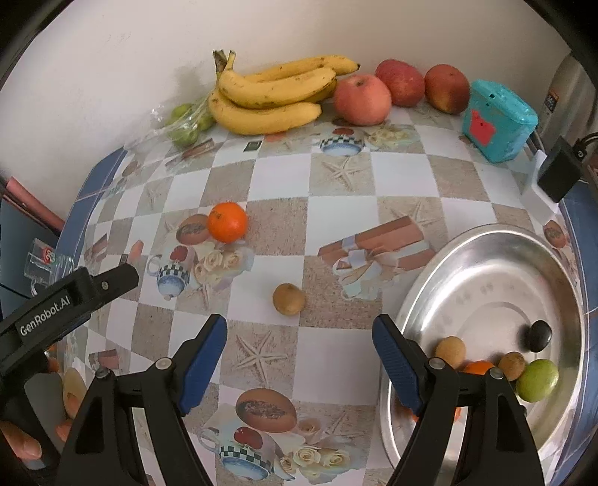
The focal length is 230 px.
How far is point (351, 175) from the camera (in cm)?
22.2
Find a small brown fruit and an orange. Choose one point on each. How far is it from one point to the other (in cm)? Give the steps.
Small brown fruit: pixel (289, 299), depth ~ 17.1 cm
Orange: pixel (227, 221), depth ~ 20.0 cm
Gap across the image ~ 8.6 cm
Depth gap = 20.0 - 17.1 = 2.9 cm
Straight-line distance = sqrt(gap across the image**2 + depth gap**2) = sqrt(8.6**2 + 2.9**2) = 9.1 cm
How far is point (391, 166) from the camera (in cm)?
21.6
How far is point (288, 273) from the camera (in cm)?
20.0
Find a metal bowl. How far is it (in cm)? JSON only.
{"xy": [486, 262], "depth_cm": 15.3}
